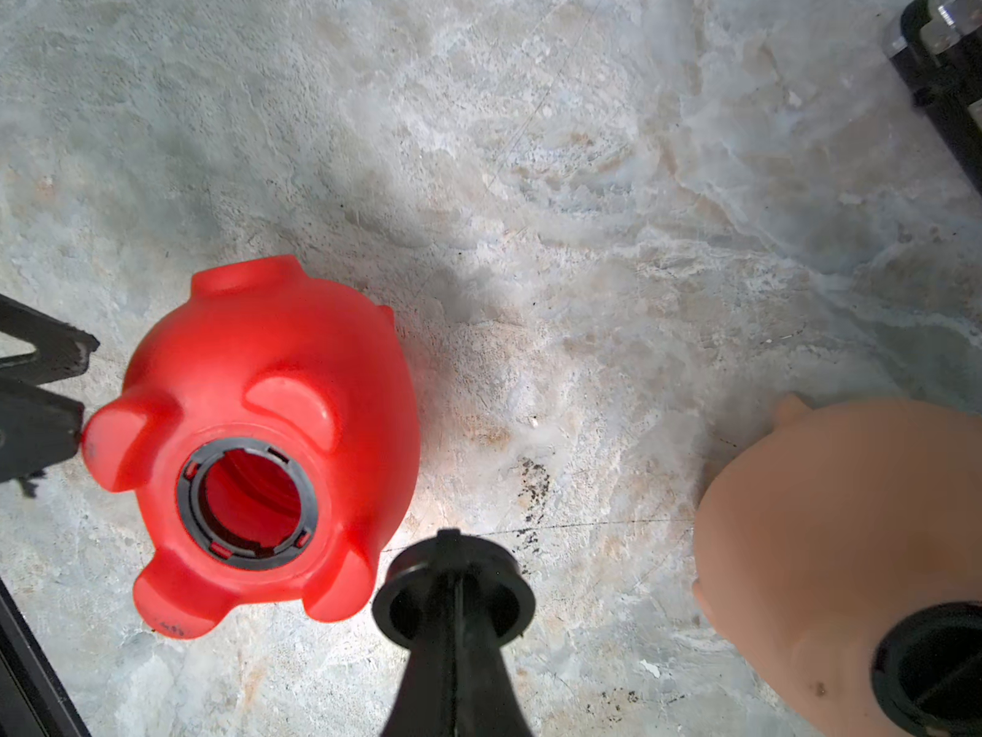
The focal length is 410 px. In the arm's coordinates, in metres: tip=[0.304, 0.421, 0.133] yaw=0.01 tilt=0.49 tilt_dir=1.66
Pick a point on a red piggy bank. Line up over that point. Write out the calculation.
Red piggy bank: at (258, 431)
Going straight down, the gripper lands at: (459, 472)
Offset right in the image ≈ -0.058 m
Offset up in the image ≈ 0.032 m
Image right, in the arm's axes = (cos(yaw), sin(yaw)) = (cos(0.01), sin(0.01)) = (1.000, 0.010)
Image up, in the arm's axes = (-sin(yaw), cos(yaw)) = (-0.010, 1.000)
Move = offset right * image right + offset up * image up = -0.058 * (1.000, 0.010) + 0.032 * (-0.010, 1.000) = (-0.058, 0.031) m
Goal = tip + move = (0.304, 0.421) + (-0.058, 0.031) = (0.246, 0.452) m
Length of the move = sqrt((-0.058)^2 + 0.031^2) = 0.066 m
Lined up already (within 0.02 m)? 0.066 >= 0.02, so no
